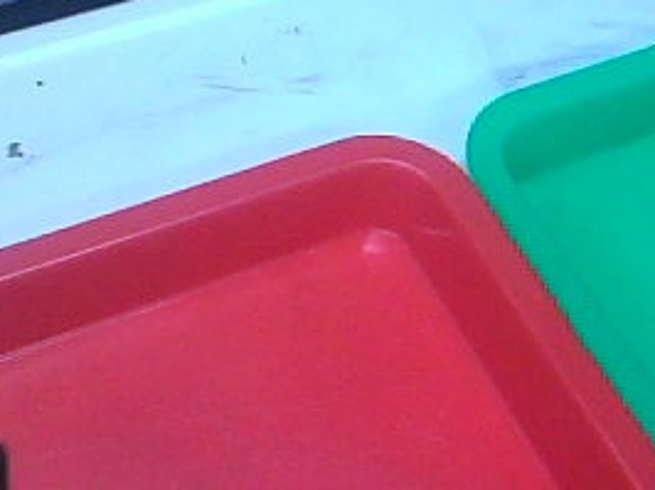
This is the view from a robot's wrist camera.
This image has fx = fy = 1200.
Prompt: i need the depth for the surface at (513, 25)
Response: around 53.3 centimetres

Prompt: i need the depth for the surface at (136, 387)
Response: around 41.0 centimetres

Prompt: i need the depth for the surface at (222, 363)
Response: around 41.8 centimetres

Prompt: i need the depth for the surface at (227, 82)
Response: around 50.0 centimetres

